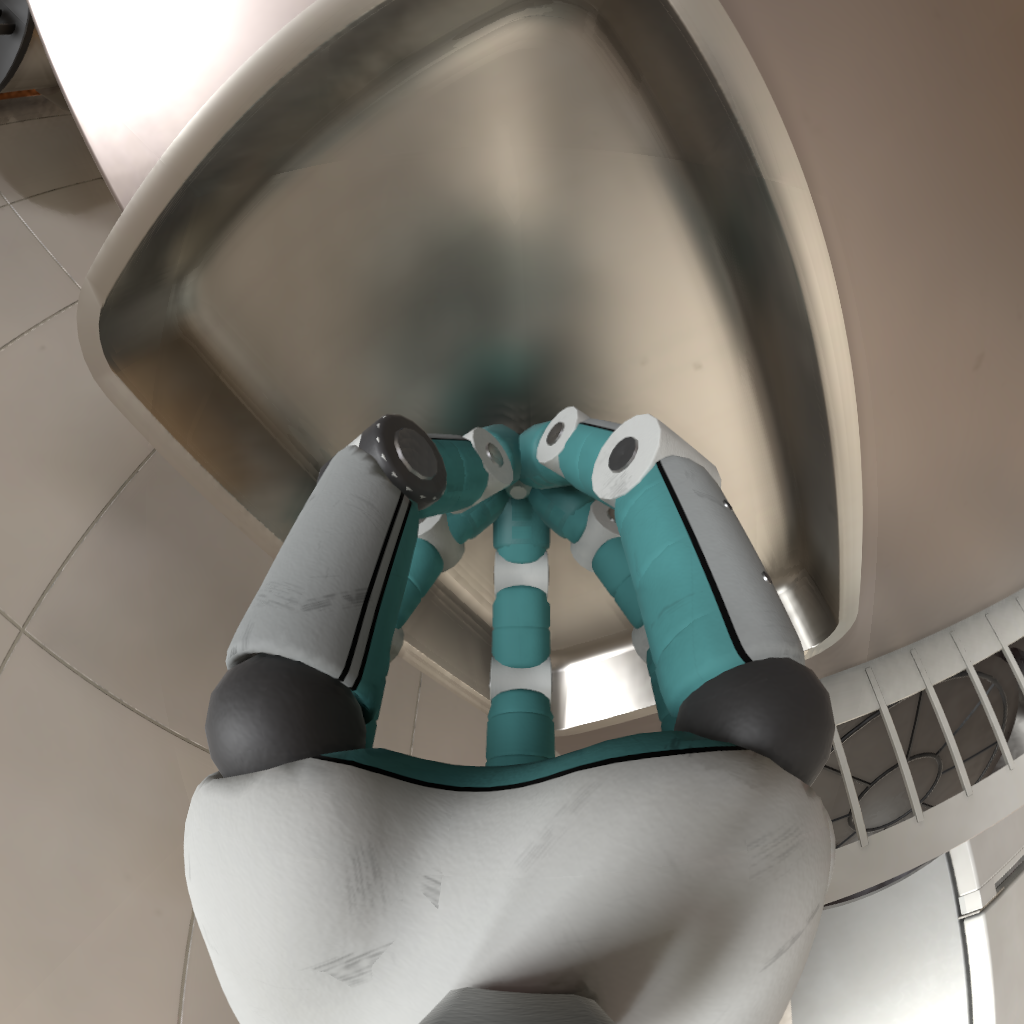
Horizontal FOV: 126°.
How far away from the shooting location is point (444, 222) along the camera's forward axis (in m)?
0.107

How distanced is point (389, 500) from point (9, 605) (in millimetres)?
365

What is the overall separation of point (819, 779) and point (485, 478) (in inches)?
17.64

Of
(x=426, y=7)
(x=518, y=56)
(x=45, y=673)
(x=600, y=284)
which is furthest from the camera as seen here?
(x=45, y=673)

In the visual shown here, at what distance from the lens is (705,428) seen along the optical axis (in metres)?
0.148

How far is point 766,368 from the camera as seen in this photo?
4.92 inches

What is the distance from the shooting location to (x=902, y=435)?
14.6 cm

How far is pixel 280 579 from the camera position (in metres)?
0.051

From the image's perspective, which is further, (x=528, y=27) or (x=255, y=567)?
(x=255, y=567)

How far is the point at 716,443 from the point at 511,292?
87 millimetres

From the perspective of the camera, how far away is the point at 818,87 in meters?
0.071

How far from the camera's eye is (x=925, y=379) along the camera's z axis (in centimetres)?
12.8

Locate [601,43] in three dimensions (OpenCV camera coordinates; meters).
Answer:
(0.022, -0.114, 0.071)

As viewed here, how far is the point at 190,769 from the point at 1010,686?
0.773m

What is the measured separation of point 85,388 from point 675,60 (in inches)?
19.57

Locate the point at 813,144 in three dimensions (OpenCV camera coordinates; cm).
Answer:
(8.6, -10.5, 8.4)

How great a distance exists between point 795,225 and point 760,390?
0.071 meters

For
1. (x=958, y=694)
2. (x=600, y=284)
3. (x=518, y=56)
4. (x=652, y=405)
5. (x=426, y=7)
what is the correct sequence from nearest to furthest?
1. (x=426, y=7)
2. (x=518, y=56)
3. (x=600, y=284)
4. (x=652, y=405)
5. (x=958, y=694)

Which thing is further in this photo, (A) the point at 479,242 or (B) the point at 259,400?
(B) the point at 259,400

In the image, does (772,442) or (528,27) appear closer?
(528,27)

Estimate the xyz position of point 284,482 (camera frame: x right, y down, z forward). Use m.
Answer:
(-0.075, -0.010, 0.141)

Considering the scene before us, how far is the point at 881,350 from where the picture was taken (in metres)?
0.124

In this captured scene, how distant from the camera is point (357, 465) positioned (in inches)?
2.75
